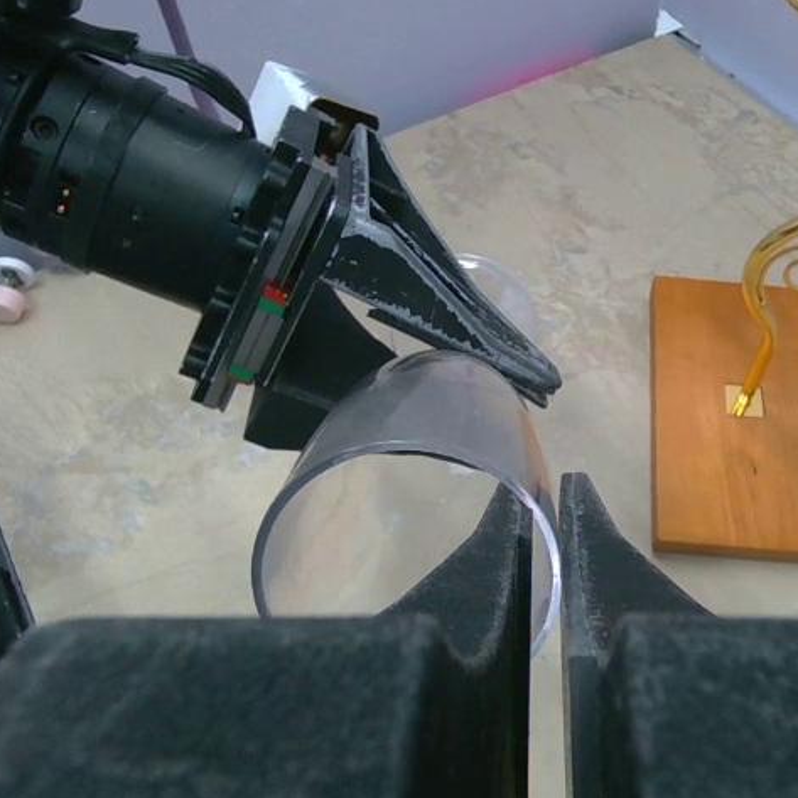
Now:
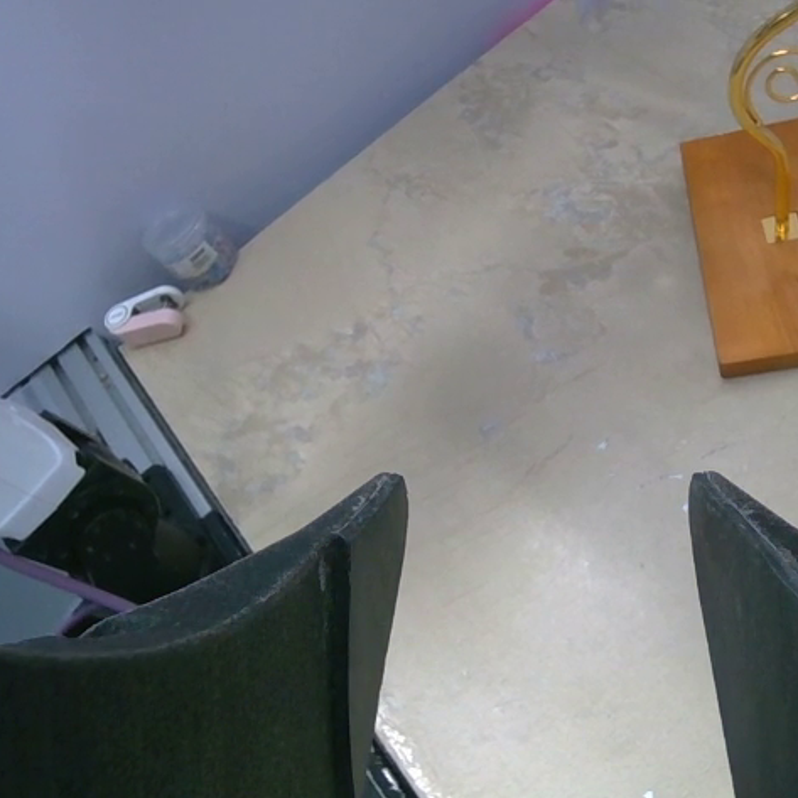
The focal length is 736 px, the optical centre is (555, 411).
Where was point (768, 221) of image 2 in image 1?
[731, 389]
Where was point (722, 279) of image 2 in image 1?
[675, 441]
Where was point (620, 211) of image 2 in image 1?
[575, 328]
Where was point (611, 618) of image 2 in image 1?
out of view
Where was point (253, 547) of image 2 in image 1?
[45, 628]
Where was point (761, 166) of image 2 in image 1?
[733, 326]
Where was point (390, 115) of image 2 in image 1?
hidden
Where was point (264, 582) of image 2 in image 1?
on the gripper
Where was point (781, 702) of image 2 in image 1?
on the gripper
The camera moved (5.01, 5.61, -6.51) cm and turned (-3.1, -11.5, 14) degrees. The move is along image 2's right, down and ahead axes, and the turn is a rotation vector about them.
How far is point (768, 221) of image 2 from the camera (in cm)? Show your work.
Match in image 1: (731, 389)
Lens distortion: small
With the camera's turn undone = (731, 389) rotated by (3.1, 11.5, -14) degrees = (880, 282)
Shift in x = 880 - 768 = 112 px
Pixels from centre = 880 - 555 = 325 px
Depth = (focal length * move right - pixels from centre * move ahead) / shift = (736 * 5.01 - 325 * (-6.51)) / 112 = (3687.36 - (-2115.75)) / 112 = 5803.11 / 112 = 51.8 cm
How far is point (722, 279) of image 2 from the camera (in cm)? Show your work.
Match in image 1: (675, 441)
Lens distortion: small
With the camera's turn undone = (675, 441) rotated by (3.1, 11.5, -14) degrees = (832, 352)
Shift in x = 832 - 722 = 110 px
Pixels from centre = 832 - 555 = 277 px
Depth = (focal length * move right - pixels from centre * move ahead) / shift = (736 * 5.01 - 277 * (-6.51)) / 110 = (3687.36 - (-1803.27)) / 110 = 5490.63 / 110 = 49.9 cm
